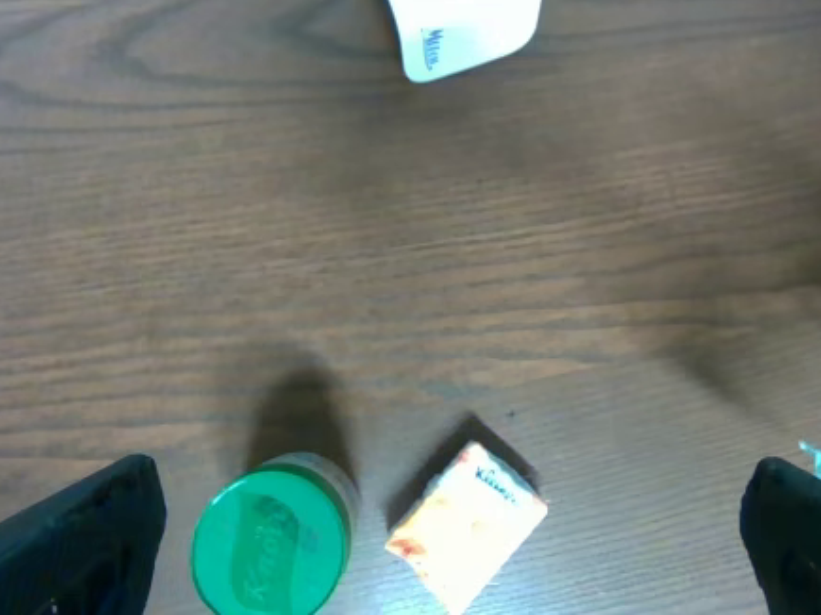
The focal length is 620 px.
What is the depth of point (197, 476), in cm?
33.8
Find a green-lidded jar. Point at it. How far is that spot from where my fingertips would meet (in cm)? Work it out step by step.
Where the fingertips would meet: at (442, 493), depth ≈ 9.5 cm
Green-lidded jar: at (278, 521), depth ≈ 25.8 cm
Forward = object depth − fingertip depth = 25.8 − 9.5 = 16.3 cm
Right of the fingertips ≈ -7.1 cm
Down from the fingertips ≈ 7.0 cm
Straight-line distance = √(forward² + right² + down²) = √(16.3² + (-7.1)² + 7.0²) = 19.1 cm
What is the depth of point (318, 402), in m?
0.350
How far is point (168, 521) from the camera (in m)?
0.333
